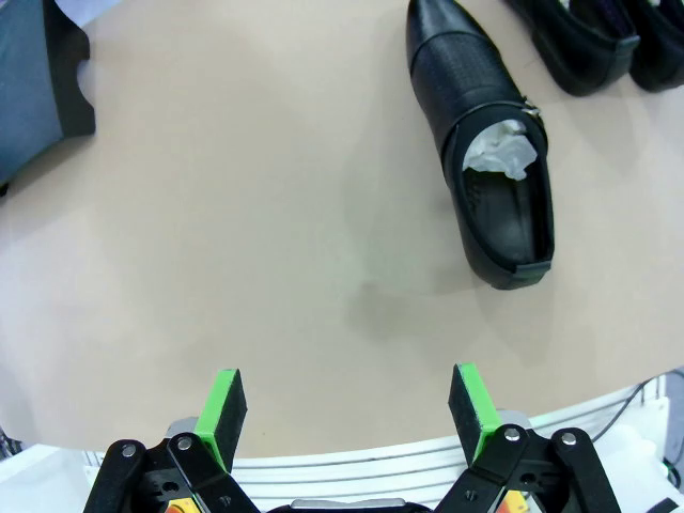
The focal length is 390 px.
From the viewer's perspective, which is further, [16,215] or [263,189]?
[16,215]

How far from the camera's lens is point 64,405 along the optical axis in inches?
16.90

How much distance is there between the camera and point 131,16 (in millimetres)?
371

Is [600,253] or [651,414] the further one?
[651,414]

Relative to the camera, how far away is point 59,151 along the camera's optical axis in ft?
1.316

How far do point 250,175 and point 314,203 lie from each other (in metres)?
0.070

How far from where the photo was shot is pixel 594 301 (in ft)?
1.019

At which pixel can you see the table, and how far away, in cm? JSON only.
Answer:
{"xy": [267, 214], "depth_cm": 35.7}

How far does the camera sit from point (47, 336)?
0.425 m

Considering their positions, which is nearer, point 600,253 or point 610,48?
point 610,48

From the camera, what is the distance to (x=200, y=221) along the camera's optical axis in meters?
0.369

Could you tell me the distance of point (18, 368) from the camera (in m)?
0.447

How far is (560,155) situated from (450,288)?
16.2 centimetres

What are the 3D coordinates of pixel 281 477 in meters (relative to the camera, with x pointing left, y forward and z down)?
(0.092, 0.524, 0.322)

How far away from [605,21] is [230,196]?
1.276 feet

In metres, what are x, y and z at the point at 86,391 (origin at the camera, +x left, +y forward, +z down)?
(0.340, 0.417, 0.168)

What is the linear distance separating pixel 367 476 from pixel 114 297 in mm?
412

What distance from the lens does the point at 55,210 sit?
1.335 feet
